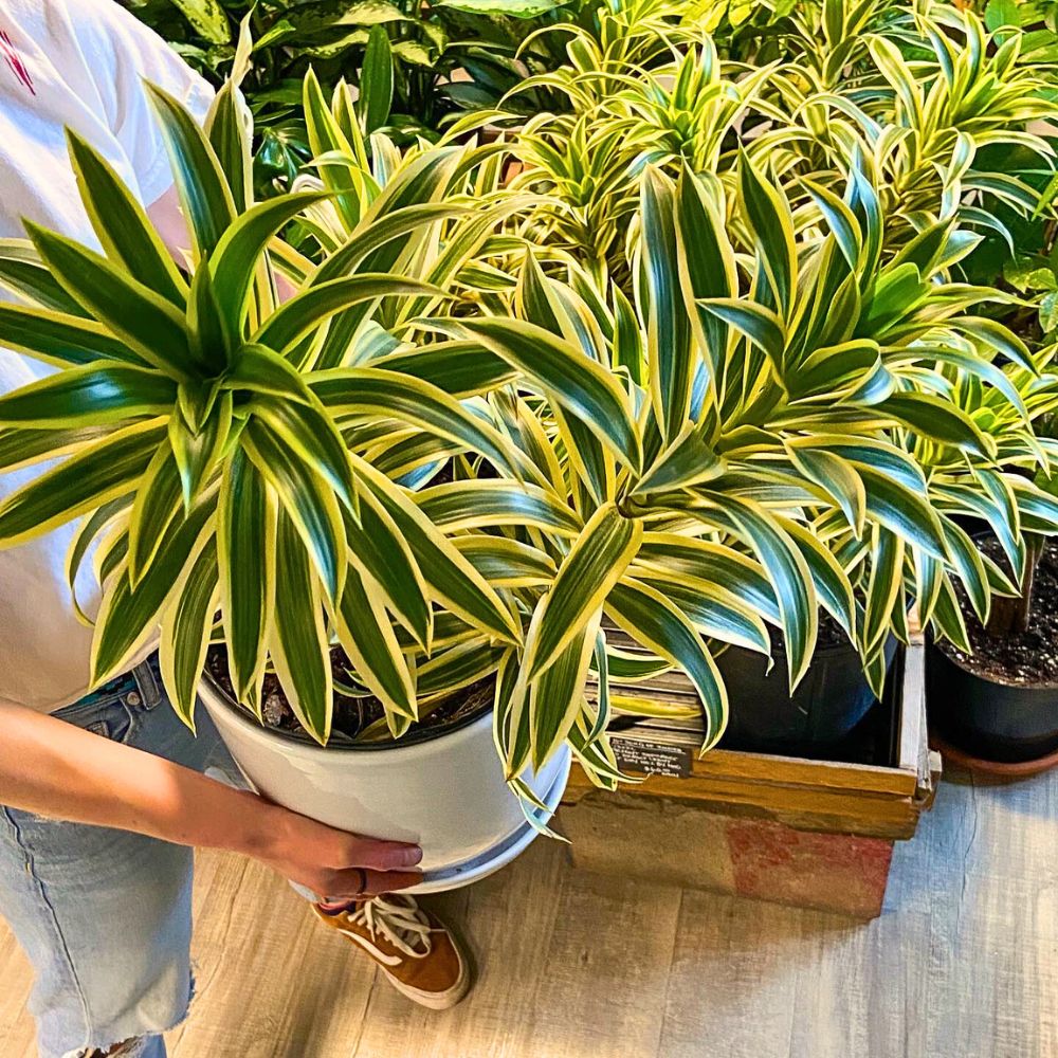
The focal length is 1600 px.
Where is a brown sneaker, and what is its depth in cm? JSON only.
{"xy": [406, 948], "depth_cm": 179.5}
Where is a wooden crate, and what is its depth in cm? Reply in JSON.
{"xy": [768, 818], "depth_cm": 167.1}
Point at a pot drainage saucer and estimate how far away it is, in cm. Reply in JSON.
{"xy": [493, 853], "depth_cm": 128.9}
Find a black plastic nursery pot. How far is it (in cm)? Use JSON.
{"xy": [797, 710], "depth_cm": 157.2}
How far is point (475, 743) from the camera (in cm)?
116.9
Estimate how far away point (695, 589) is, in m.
1.135
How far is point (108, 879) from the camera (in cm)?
145.1
